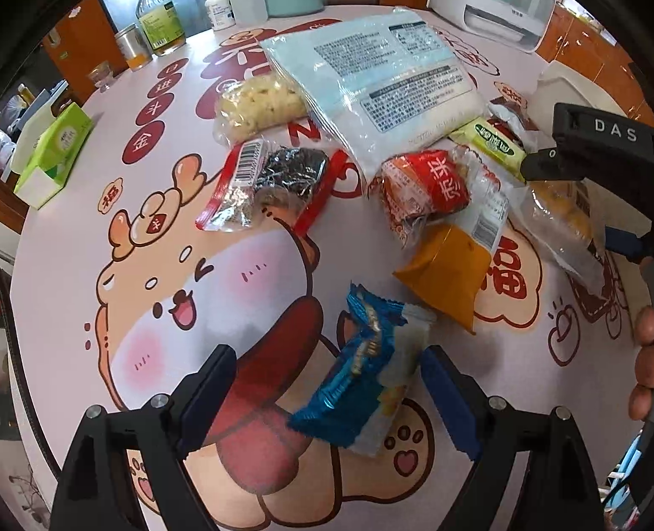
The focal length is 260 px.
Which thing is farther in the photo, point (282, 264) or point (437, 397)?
point (282, 264)

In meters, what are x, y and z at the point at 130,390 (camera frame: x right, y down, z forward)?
(-0.128, 0.079, 0.118)

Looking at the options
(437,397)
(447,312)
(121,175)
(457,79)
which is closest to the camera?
(437,397)

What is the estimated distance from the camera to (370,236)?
0.482ft

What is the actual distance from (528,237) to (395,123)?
122mm

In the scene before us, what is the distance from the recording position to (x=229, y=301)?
0.448 feet

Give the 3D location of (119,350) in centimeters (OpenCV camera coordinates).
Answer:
(-14.0, 5.5, 12.7)

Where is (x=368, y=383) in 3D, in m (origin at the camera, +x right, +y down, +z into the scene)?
(0.018, 0.050, 0.102)

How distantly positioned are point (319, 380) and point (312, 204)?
0.304ft

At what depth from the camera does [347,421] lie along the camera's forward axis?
0.326 ft

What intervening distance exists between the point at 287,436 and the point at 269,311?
6.8 cm

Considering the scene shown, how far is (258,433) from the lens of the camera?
112 millimetres

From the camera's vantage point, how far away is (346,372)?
102 millimetres

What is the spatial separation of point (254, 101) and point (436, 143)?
139 mm

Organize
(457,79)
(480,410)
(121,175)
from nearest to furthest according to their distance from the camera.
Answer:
(480,410) < (457,79) < (121,175)

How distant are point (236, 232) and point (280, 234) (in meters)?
0.028

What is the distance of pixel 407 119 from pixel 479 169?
5.5 cm

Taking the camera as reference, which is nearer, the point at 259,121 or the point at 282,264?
the point at 282,264

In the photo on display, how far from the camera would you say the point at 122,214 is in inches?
6.44

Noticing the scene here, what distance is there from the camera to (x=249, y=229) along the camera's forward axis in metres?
0.151

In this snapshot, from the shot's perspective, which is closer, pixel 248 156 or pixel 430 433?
pixel 430 433

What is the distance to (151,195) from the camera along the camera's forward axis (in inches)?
6.58

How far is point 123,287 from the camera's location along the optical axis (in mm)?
142
